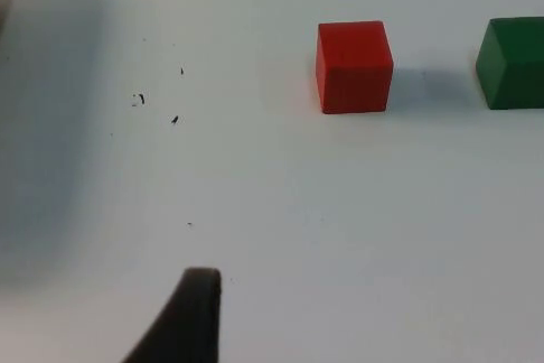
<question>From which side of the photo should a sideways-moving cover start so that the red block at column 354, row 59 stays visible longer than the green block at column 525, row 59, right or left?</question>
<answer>right</answer>
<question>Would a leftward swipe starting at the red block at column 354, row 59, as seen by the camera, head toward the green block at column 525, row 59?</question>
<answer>no</answer>
